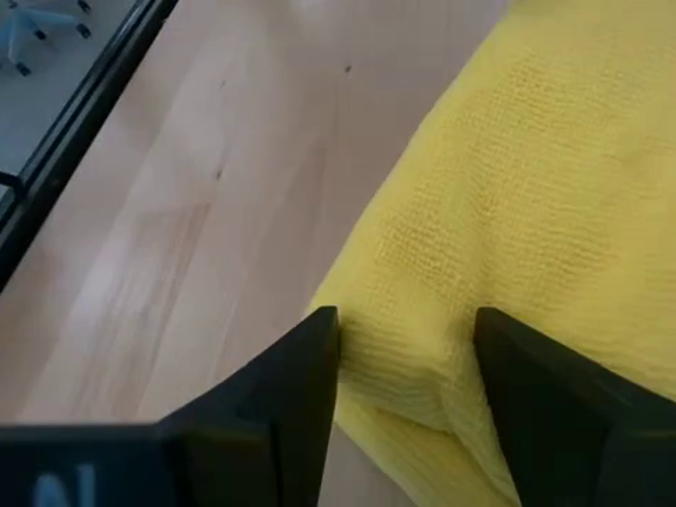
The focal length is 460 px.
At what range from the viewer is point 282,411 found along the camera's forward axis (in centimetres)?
6.6

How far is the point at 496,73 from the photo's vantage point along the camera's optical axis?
5.31 inches

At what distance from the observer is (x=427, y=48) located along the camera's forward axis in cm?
19.4

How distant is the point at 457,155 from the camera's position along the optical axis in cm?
12.6

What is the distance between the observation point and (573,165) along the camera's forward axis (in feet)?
0.409

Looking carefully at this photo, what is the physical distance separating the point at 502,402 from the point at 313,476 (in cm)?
4.1

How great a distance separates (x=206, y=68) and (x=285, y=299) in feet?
0.538

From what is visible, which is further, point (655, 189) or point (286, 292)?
point (286, 292)

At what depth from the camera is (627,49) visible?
13.6cm

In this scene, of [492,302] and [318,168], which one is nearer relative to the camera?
[492,302]

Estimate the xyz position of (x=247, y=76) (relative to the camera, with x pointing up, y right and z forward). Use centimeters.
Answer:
(8.8, -4.5, 23.2)

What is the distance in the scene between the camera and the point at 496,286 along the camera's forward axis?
11.5 cm

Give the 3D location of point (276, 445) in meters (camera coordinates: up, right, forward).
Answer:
(-0.027, -0.009, 0.065)

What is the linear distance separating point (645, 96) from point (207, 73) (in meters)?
0.204

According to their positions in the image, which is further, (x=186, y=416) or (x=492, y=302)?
(x=492, y=302)

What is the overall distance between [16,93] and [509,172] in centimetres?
267.1

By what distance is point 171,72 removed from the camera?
26.2 cm

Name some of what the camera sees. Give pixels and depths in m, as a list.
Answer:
- yellow towel [600,211]: 0.117 m
